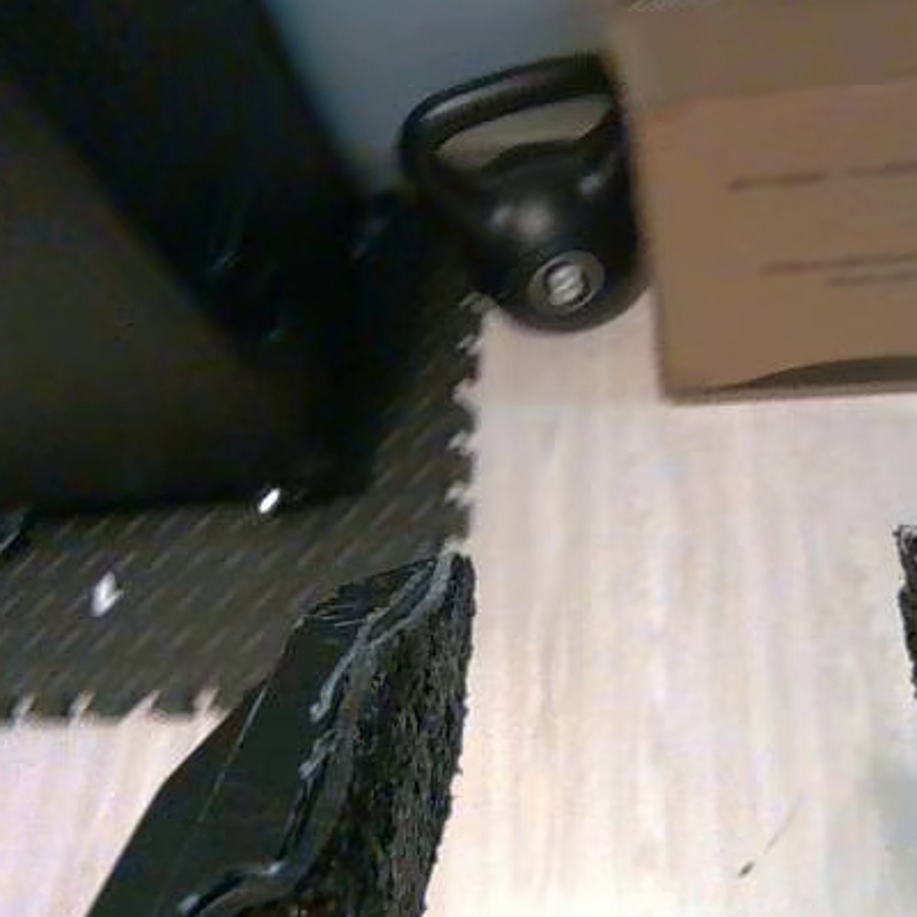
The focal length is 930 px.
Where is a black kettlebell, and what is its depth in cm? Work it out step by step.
Position in the image: (549, 223)
Edges: (490, 76), (574, 331)
Size in the image = √((574 − 490)² + (331 − 76)²) = 268 px
Physical size ≈ 24.5 cm
Distance from the camera = focal length × physical size / size in the image = 930 × 24.5 / 268 = 85.0 cm
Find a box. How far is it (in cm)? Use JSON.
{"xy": [913, 168], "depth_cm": 60.4}
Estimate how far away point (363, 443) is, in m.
0.87
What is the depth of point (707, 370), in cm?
82.2
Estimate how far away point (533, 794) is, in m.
0.71
